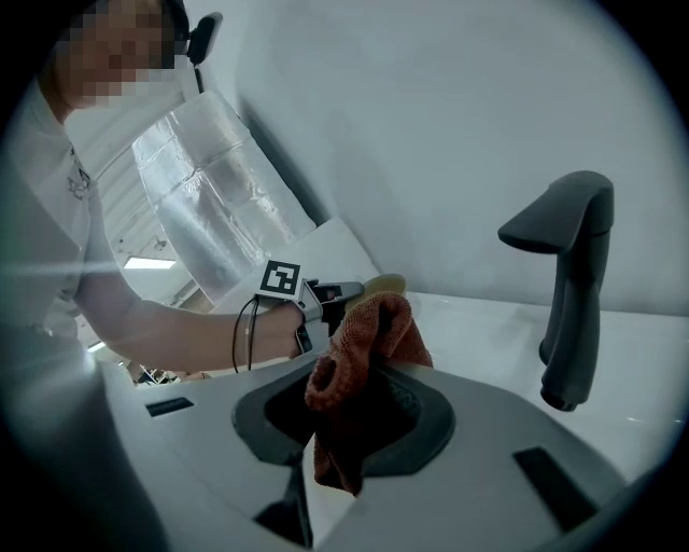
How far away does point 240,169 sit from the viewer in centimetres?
35.8

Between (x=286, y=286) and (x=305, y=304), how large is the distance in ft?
0.123

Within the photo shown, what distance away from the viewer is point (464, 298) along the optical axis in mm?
251

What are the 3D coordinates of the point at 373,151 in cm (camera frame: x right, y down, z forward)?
(4.6, -20.8, 23.3)

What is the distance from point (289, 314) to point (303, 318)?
2.1cm

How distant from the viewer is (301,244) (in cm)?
38.3

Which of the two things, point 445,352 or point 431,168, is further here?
point 445,352

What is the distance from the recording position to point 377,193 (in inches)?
11.42

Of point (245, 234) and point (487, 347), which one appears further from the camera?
point (245, 234)

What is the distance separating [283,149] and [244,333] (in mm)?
511

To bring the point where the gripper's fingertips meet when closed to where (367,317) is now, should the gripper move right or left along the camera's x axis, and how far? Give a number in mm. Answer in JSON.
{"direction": "right", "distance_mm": 20}

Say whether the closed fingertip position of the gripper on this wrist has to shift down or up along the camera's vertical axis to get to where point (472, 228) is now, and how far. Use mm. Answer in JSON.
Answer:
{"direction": "up", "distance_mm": 122}

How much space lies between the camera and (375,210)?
1.067 ft

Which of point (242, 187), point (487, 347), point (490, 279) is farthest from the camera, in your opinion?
point (242, 187)

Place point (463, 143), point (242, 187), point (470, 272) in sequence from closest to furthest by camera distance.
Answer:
point (463, 143) → point (470, 272) → point (242, 187)

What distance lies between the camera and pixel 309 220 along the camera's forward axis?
442 millimetres

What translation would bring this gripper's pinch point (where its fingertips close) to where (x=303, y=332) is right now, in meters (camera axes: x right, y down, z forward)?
(-0.056, 0.031, 0.124)

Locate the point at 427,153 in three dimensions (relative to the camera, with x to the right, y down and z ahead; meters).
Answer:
(0.111, -0.164, 0.176)

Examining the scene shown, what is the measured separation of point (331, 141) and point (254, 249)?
31.4 cm

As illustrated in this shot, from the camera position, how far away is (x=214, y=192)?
0.339 metres

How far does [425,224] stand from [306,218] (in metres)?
0.315

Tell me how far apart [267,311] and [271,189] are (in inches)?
13.80

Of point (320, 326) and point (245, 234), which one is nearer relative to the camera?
point (320, 326)

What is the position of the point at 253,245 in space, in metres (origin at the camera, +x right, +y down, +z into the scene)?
(-0.240, -0.080, 0.391)

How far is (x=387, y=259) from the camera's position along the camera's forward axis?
0.401 meters

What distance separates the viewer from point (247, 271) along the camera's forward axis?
0.390m

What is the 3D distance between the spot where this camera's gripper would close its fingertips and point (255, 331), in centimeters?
14.7
